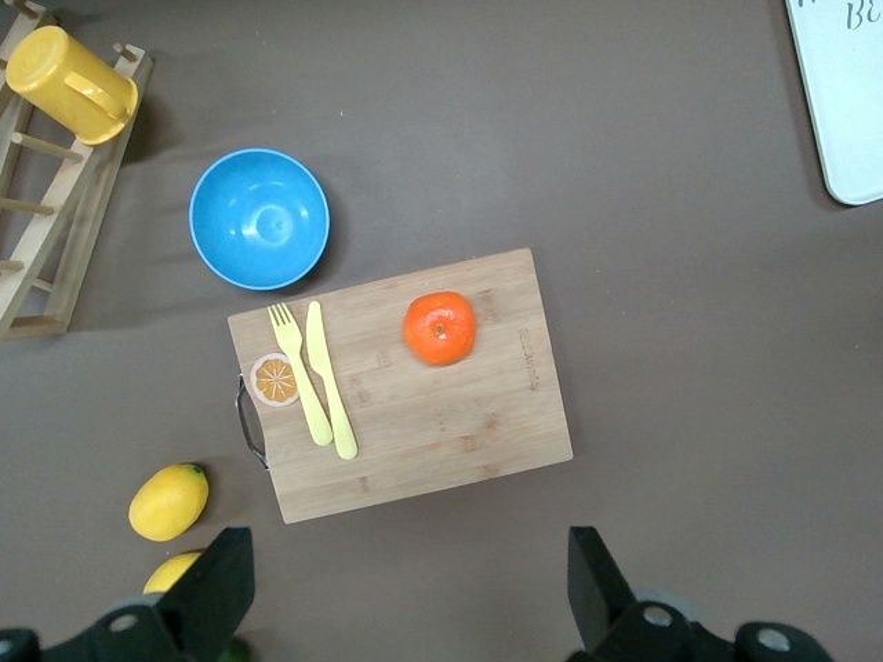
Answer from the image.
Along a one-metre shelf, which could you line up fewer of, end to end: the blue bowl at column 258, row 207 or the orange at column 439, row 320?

the blue bowl

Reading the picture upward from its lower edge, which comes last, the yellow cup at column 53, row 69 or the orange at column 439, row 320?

the yellow cup

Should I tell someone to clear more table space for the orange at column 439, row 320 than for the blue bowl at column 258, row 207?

no

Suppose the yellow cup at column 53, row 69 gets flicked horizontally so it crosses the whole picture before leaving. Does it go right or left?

right

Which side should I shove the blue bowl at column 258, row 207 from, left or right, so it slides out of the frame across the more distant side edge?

left

